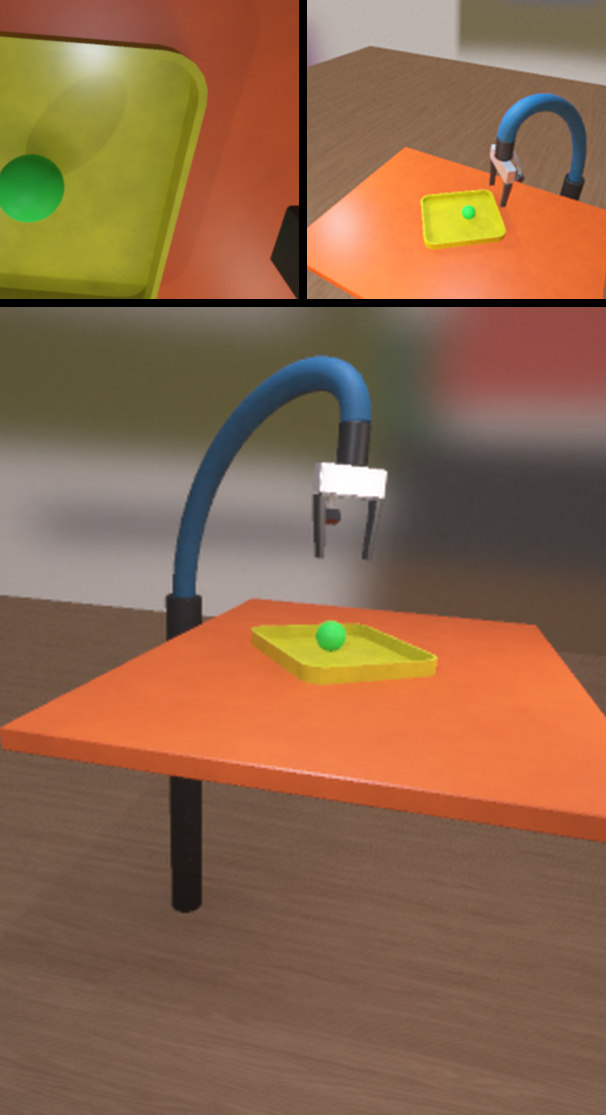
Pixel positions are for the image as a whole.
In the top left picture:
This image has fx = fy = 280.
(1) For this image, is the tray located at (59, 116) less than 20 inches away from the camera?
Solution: yep
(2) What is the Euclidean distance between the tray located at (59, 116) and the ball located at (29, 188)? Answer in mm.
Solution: Just about 66 millimeters.
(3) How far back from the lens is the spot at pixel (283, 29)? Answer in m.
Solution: It's 0.224 meters away.
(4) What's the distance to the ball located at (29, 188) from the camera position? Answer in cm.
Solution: That's 20.1 centimeters.
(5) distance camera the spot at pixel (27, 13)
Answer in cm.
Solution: 19.2 centimeters from the camera.
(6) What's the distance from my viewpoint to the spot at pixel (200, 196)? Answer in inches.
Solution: It's roughly 11.5 inches from the lens.
